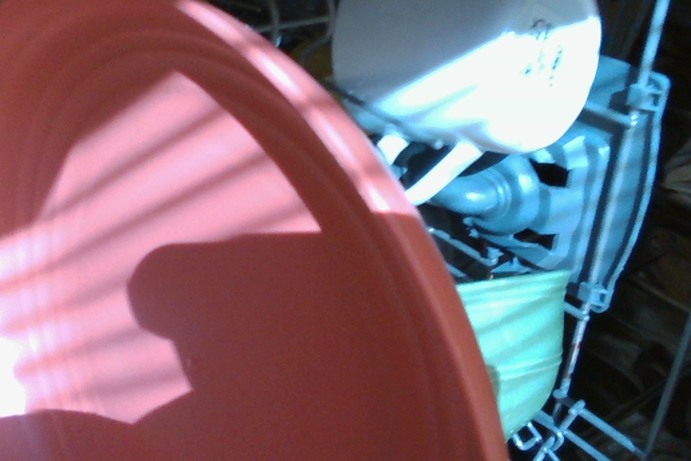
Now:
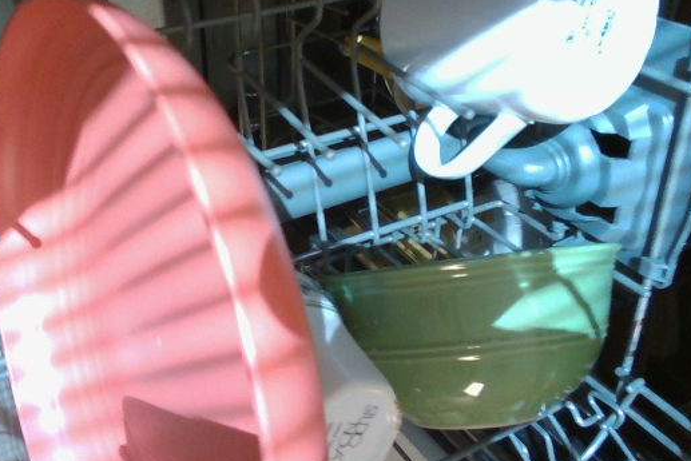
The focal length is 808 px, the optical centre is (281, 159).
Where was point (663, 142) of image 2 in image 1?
[600, 171]
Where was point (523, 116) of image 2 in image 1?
[479, 146]
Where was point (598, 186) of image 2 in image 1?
[538, 213]
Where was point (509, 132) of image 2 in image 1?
[466, 161]
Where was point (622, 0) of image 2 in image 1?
[569, 36]
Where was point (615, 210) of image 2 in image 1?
[554, 237]
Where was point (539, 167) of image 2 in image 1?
[481, 195]
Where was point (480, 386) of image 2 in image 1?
hidden
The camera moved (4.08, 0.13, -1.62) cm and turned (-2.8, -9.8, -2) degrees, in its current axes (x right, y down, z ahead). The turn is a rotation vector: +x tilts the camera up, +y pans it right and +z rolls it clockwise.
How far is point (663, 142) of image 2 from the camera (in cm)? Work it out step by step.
Same point in image 1: (600, 171)
Lens distortion: small
Corrected for the turn = (600, 171) rotated by (2.8, 9.8, 2) degrees = (773, 145)
Parallax in x = 773 - 663 = 110 px
Pixels from centre = 773 - 281 = 492 px
Depth = (focal length * move right - pixels from centre * move ahead) / parallax = (808 * 4.08 - 492 * (-1.62)) / 110 = (3296.64 - (-797.04)) / 110 = 4093.68 / 110 = 37.2 cm
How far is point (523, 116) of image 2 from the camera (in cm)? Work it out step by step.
Same point in image 1: (479, 146)
Lens distortion: small
Corrected for the turn = (479, 146) rotated by (2.8, 9.8, 2) degrees = (635, 114)
Parallax in x = 635 - 523 = 112 px
Pixels from centre = 635 - 281 = 354 px
Depth = (focal length * move right - pixels from centre * move ahead) / parallax = (808 * 4.08 - 354 * (-1.62)) / 112 = (3296.64 - (-573.48)) / 112 = 3870.12 / 112 = 34.6 cm
